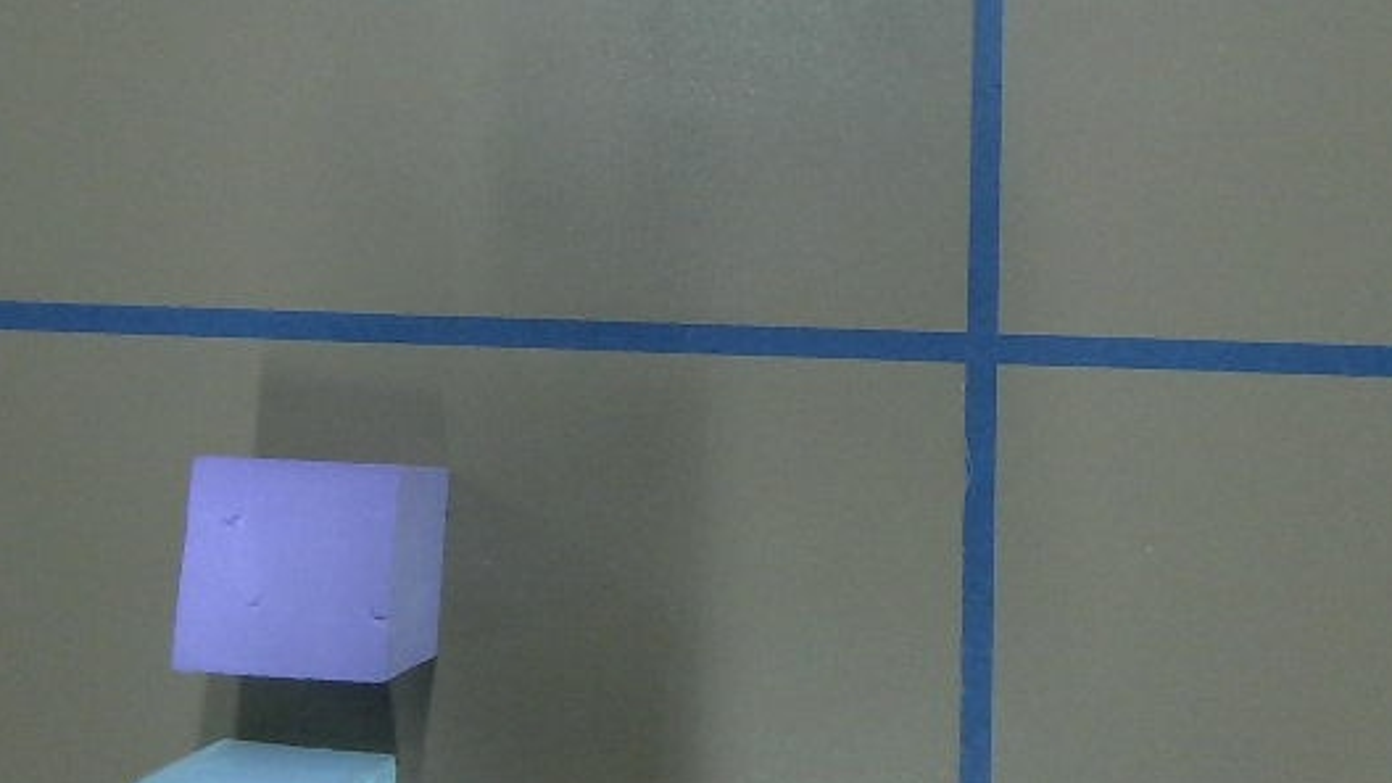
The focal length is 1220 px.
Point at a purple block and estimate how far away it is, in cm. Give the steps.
Location: (309, 581)
Opposite edges: (184, 562), (439, 577)
Apparent size = √((439 - 184)² + (577 - 562)²) = 255 px
Real size ≈ 7.7 cm
Distance from the camera = focal length · real size / apparent size = 1220 · 7.7 / 255 = 36.8 cm
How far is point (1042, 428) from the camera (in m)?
0.39
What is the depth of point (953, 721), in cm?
38.3
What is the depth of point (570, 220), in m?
0.41
